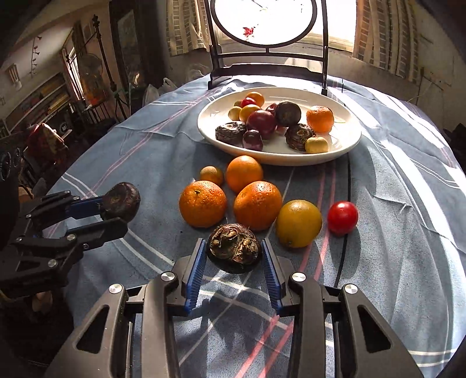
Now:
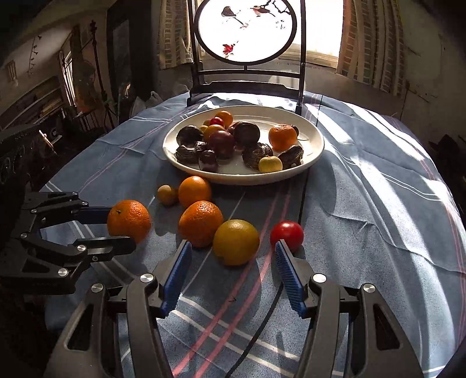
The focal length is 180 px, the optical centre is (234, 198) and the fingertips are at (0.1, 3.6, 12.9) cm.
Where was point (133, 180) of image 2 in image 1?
[166, 164]
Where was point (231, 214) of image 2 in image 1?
[283, 195]
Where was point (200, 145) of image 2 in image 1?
[241, 124]
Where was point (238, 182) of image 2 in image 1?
[288, 163]
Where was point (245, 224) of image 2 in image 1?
[306, 204]
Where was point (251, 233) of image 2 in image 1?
[314, 213]
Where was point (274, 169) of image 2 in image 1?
[322, 149]
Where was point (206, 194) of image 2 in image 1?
[259, 174]
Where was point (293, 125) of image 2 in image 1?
[327, 107]
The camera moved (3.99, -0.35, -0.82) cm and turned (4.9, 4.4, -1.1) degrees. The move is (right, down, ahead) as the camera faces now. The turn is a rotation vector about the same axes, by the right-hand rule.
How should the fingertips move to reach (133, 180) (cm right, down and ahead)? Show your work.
Same point in image 1: (166, 164)
Lens distortion: too large to triangulate
Depth ≈ 24.5 cm
Right of the camera ≈ -15.5 cm
Down from the camera ≈ -2.7 cm
Offset = (right, down, depth) - fingertips = (-15.5, -2.7, 24.5) - (0.1, 3.6, 12.9) = (-15.6, -6.3, 11.6) cm
Between the fingers? no
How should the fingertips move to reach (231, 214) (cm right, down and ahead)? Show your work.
Same point in image 1: (283, 195)
Lens distortion: small
Corrected for the turn = (283, 195) rotated by (-4.9, -4.4, 1.1) degrees = (268, 211)
Disparity in x = 268 - 231 = 37 px
Pixels from centre = 268 - 234 = 34 px
Depth = (focal length * move right - pixels from centre * move ahead) / disparity = (180 * 3.99 - 34 * (-0.82)) / 37 = (718.2 - (-27.88)) / 37 = 746.08 / 37 = 20.2 cm
Right of the camera = (x - centre x) * depth / focal length = (231 - 234) * 20.2 / 180 = -0.3 cm
Down from the camera = (y - centre y) * depth / focal length = (214 - 198) * 20.2 / 180 = 1.8 cm
Offset = (right, down, depth) - fingertips = (-0.3, 1.8, 20.2) - (0.1, 3.6, 12.9) = (-0.4, -1.8, 7.3) cm
Between the fingers? no
